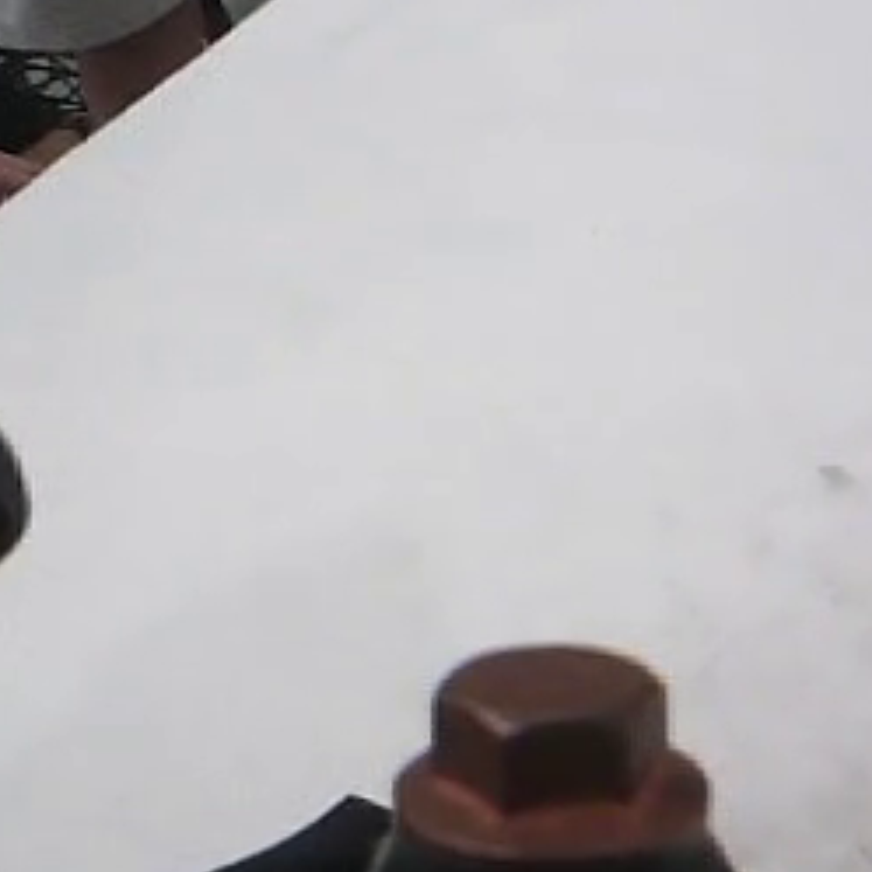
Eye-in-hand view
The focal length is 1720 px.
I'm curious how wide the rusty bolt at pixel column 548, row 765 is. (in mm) 17 mm
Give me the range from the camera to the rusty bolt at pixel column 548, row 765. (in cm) Close to 11 cm.
